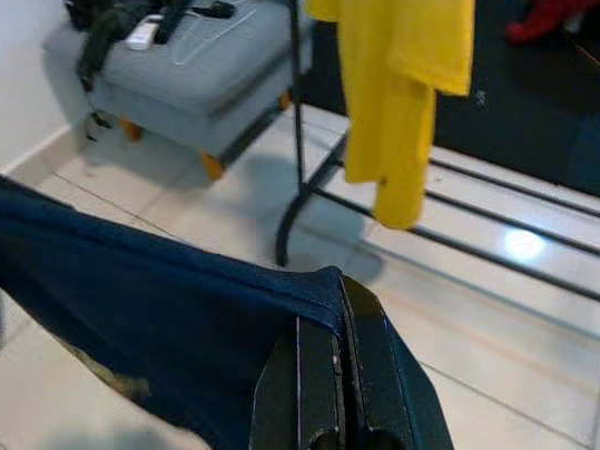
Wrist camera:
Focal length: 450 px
the depth at the point at column 176, row 27? Roughly is fine. Write numbers in words.
Answer: one thousand twelve millimetres
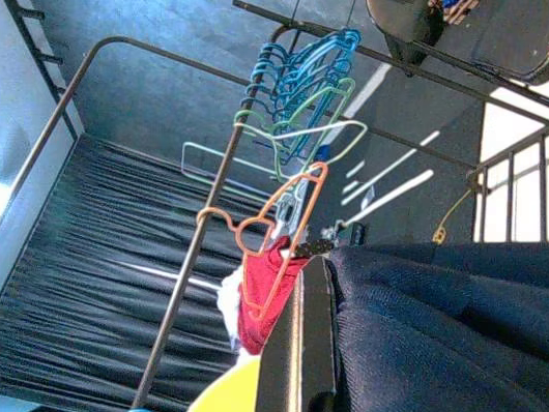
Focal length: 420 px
the depth at the point at column 543, row 204? Roughly is fine. Write numbers in words.
Answer: nine hundred ten millimetres
